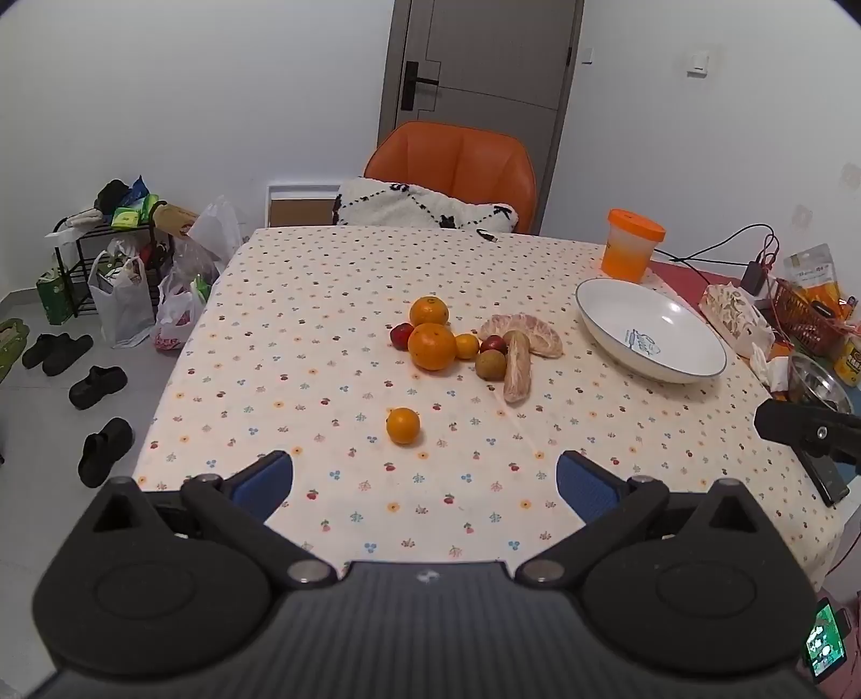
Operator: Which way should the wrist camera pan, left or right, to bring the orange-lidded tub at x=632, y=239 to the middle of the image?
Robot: Right
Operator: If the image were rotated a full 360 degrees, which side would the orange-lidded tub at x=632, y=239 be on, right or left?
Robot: Right
